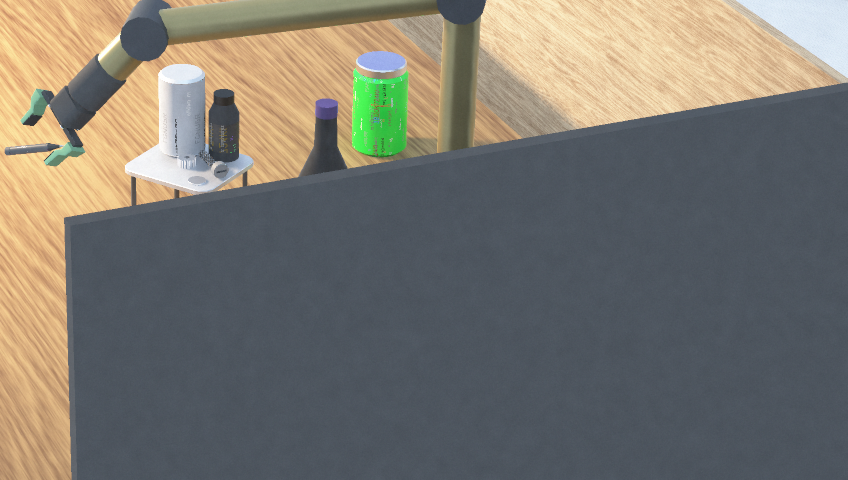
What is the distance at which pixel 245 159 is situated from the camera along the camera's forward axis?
3997 mm

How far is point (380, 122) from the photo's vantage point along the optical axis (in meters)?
4.219

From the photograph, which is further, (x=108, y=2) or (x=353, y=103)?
(x=108, y=2)

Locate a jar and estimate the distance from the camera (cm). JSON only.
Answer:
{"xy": [380, 104], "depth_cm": 420.5}

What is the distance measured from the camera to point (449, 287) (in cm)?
312.3

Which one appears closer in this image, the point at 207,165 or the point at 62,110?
the point at 62,110

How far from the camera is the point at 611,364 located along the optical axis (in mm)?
3275

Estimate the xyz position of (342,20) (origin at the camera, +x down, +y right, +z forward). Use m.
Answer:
(-0.261, -0.097, 3.317)

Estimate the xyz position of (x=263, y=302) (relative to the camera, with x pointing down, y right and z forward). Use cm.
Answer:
(6.8, -17.4, 302.3)

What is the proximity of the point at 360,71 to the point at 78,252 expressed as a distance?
135.9 centimetres

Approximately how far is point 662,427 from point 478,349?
301 mm

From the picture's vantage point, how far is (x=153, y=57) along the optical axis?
3357 mm

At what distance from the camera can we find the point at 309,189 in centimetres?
298.5

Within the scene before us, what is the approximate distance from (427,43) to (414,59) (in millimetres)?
589

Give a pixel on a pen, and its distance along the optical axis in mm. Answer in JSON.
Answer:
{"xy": [31, 148], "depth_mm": 3459}

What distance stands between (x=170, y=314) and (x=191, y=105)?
3.336 ft

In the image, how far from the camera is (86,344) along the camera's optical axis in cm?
294.8

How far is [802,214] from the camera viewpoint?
130.00 inches

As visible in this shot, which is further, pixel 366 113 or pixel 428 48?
pixel 428 48
